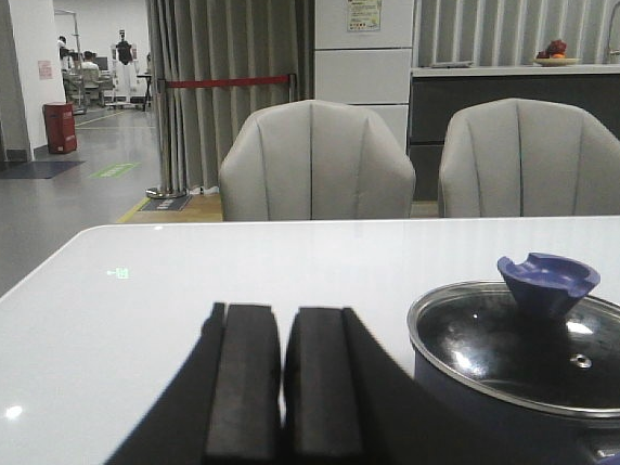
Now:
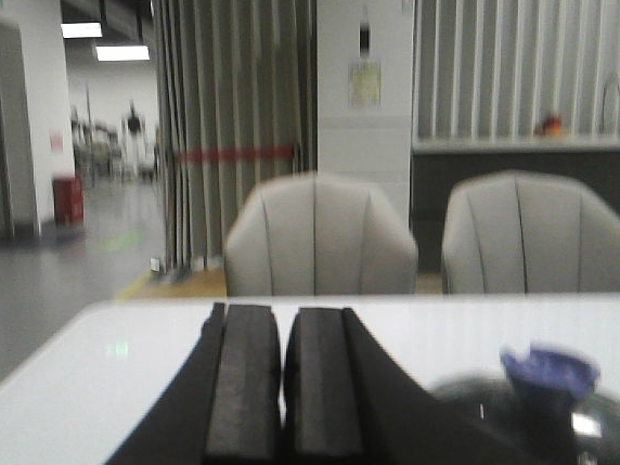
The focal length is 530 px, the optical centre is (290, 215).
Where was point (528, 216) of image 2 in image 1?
[527, 139]
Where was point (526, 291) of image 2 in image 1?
[521, 212]
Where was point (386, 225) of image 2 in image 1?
[384, 150]
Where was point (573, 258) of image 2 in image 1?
[571, 182]
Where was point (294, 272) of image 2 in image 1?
[290, 197]
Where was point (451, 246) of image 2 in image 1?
[449, 168]
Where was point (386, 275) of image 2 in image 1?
[382, 200]
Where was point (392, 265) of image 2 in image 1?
[389, 189]
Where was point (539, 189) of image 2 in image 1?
[540, 111]
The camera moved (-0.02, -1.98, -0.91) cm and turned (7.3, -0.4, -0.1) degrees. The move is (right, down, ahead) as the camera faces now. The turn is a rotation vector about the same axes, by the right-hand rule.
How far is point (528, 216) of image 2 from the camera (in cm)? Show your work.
Match in image 1: (527, 139)
Lens distortion: small
With the camera's turn undone = (527, 139) rotated by (-7.3, 0.4, 0.1) degrees = (529, 207)
Shift in y = 207 - 216 = -9 px, too small to triangulate
Depth by eye: about 137.0 cm
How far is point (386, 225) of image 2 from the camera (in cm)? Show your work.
Match in image 1: (384, 150)
Lens distortion: small
With the camera's turn undone = (384, 150) rotated by (-7.3, 0.4, 0.1) degrees = (387, 218)
Shift in y = 218 - 225 = -7 px, too small to triangulate
Depth by eye: about 132.8 cm
